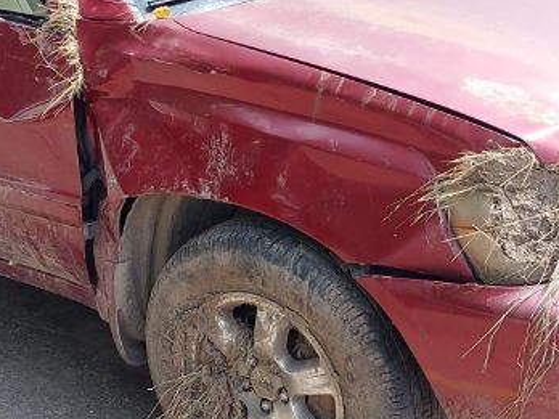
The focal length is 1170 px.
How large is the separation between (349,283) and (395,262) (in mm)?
160

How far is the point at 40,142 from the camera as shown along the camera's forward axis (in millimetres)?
3339

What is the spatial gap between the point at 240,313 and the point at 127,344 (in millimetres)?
486

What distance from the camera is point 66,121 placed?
10.7ft

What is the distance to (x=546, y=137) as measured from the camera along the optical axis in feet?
8.58

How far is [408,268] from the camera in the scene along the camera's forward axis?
2.69 meters

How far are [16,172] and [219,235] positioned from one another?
2.59 feet

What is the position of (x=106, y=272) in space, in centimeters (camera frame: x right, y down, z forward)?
(-49, 18, 333)

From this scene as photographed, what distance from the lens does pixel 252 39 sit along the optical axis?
2.98 meters

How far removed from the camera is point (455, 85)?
2751 mm

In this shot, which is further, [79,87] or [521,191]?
[79,87]

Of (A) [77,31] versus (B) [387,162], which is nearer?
(B) [387,162]

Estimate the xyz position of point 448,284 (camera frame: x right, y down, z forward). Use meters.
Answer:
(0.38, 0.17, 2.64)

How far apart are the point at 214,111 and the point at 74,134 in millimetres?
520

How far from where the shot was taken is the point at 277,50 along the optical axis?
291 cm

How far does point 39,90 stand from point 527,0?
147cm

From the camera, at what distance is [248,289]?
2.96m

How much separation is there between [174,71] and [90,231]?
0.61m

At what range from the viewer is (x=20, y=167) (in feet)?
11.3

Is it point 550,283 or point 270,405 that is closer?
point 550,283

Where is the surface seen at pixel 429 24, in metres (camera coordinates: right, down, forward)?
(0.40, -0.50, 3.13)
